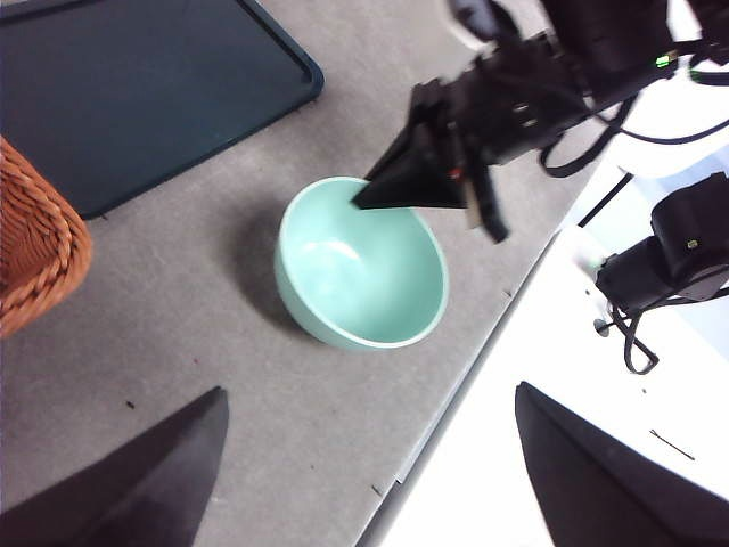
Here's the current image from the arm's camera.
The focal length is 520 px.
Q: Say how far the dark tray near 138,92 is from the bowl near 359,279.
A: Roughly 21.3 centimeters.
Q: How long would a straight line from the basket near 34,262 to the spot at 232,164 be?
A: It comes to 16.7 centimeters.
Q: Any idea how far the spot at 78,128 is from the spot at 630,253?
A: Looks like 48.1 centimeters.
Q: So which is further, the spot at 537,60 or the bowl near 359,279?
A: My answer is the bowl near 359,279.
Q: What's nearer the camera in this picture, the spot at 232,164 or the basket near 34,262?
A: Looks like the basket near 34,262.
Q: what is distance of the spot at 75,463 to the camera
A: The camera is 26.9 centimeters from the spot at 75,463.
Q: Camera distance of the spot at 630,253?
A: Roughly 50.6 centimeters from the viewpoint.
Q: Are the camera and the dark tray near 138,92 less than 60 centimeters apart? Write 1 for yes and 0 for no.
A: 1
